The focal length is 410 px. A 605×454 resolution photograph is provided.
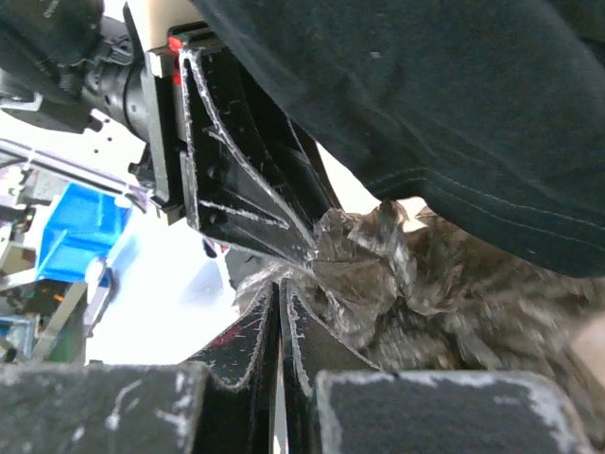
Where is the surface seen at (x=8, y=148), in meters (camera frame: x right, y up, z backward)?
(-0.503, 0.134, -0.680)

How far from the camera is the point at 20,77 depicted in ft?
0.682

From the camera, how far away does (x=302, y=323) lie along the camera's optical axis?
0.100 m

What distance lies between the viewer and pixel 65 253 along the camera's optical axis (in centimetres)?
87.9

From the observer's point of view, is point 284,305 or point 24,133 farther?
point 24,133

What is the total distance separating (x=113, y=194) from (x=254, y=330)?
0.792 metres

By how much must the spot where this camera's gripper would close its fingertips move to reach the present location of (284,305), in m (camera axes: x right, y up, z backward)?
(0.003, -0.001, 0.033)

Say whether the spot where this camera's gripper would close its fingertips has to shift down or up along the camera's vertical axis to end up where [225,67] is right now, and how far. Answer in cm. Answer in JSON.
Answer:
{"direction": "up", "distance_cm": 8.7}

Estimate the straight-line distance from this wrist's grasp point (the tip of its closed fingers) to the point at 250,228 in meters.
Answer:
0.066

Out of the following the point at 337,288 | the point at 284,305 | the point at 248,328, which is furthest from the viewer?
the point at 337,288

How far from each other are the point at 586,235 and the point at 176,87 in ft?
0.525

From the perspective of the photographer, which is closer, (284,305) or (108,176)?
(284,305)

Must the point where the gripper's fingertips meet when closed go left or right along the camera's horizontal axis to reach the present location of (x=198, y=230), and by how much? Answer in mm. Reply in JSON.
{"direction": "left", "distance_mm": 47}

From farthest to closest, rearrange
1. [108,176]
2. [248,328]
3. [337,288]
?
1. [108,176]
2. [337,288]
3. [248,328]

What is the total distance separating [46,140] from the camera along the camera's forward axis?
0.468 m

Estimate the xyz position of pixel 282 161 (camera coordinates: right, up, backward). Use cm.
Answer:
(-1.1, 3.3, -20.9)

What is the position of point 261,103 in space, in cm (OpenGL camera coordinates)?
(-2.0, 6.0, -19.8)

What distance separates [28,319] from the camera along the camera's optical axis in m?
3.221

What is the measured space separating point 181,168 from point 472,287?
157 mm

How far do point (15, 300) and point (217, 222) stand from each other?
361.1 centimetres

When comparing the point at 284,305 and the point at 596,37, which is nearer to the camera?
the point at 284,305

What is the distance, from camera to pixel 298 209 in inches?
8.45

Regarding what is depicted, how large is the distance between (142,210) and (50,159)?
0.185 metres

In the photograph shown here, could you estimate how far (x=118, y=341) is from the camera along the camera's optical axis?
0.729m

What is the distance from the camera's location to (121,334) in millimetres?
729

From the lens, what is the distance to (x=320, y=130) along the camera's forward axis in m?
0.120
